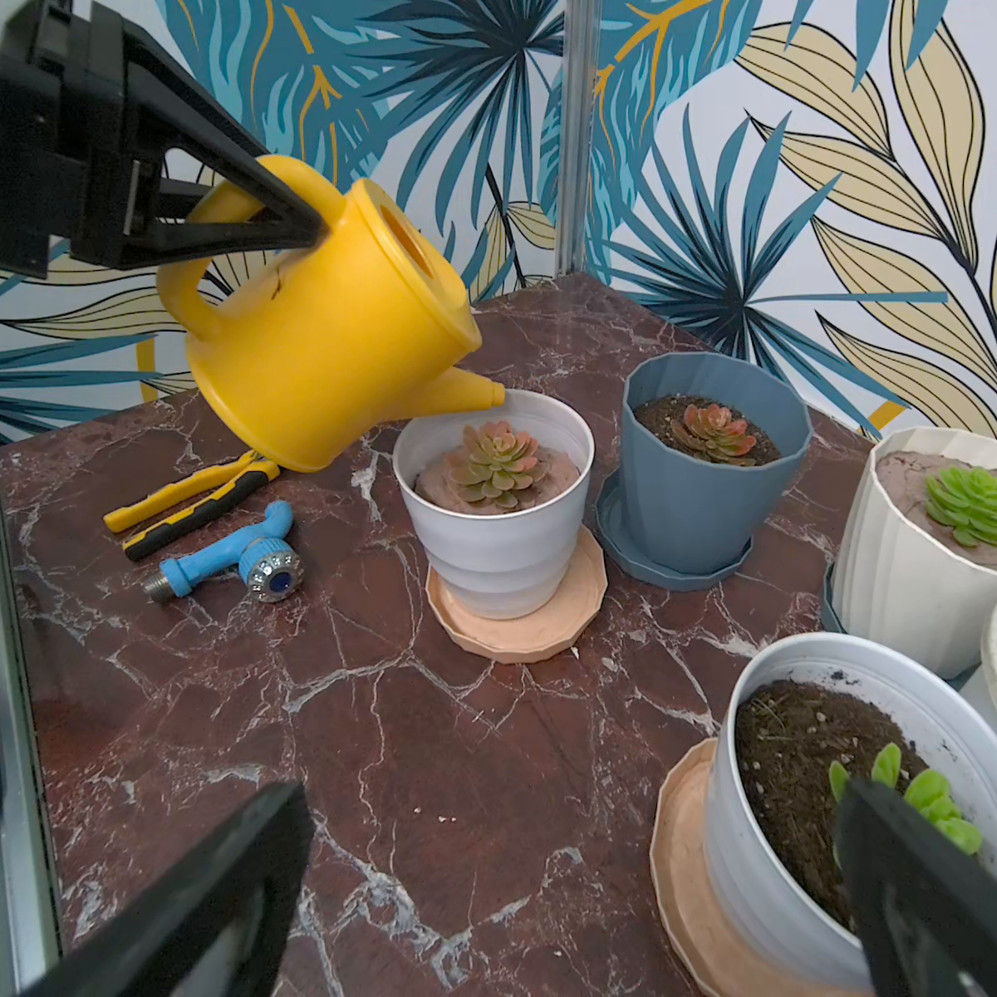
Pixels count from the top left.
jaw tips to the white pot at <770, 908> forward along the tool axis: 6.7 centimetres
depth of the brownish-green succulent at <498, 469>: 36.2 centimetres
shift to point the gripper at the yellow watering can at <332, 344>: Left by 11.6 centimetres, then up by 2.7 centimetres
left/right shift for the brownish-green succulent at <498, 469>: Left by 5.0 centimetres
forward gap from fingertips along the tool axis to the yellow watering can at <332, 344>: 20.5 centimetres
